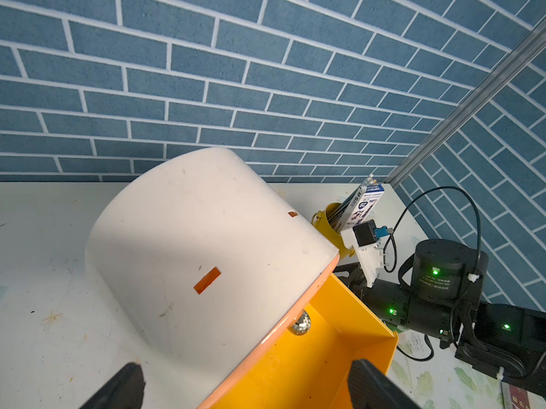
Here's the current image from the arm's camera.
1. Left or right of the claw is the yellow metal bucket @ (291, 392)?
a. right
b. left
a
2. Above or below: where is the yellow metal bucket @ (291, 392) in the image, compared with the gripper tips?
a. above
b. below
b
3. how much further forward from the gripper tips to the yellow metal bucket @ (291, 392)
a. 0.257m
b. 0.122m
b
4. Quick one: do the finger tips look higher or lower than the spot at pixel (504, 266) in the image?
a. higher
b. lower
b
